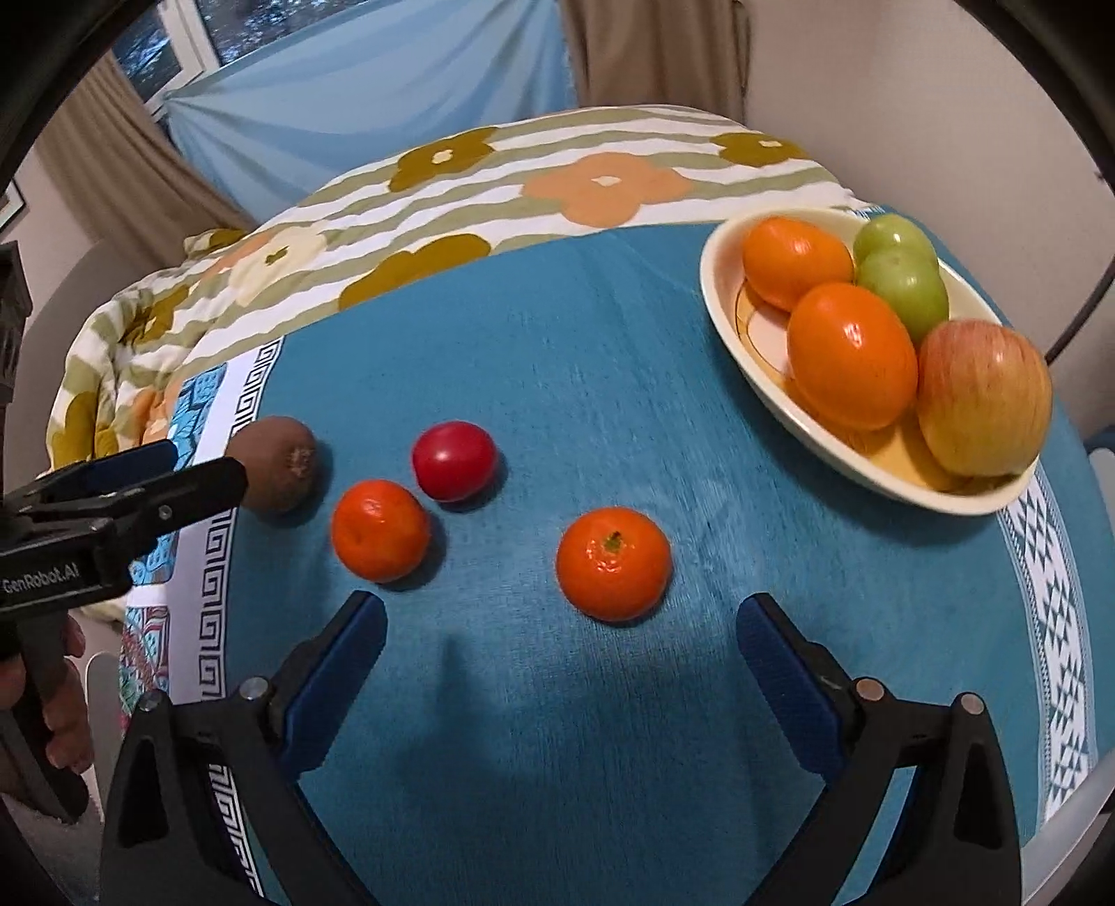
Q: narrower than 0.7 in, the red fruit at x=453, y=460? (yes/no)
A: No
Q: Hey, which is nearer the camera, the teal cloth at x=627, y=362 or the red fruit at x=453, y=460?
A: red fruit
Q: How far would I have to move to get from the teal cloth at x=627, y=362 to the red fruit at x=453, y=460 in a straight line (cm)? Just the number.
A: 9.0
